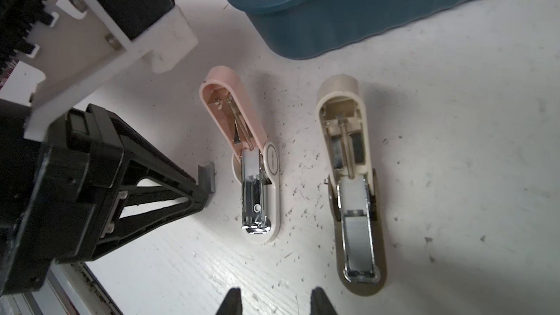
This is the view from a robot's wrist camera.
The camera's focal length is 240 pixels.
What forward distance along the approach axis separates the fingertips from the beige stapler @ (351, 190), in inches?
2.1 in
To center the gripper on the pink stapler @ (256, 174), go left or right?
left
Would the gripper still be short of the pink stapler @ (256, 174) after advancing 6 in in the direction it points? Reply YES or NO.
NO
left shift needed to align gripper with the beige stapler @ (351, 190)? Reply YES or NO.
NO
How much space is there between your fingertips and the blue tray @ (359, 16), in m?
0.163 m
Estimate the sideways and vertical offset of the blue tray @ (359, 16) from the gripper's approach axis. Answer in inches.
right by 2.3 in, up by 3.8 in
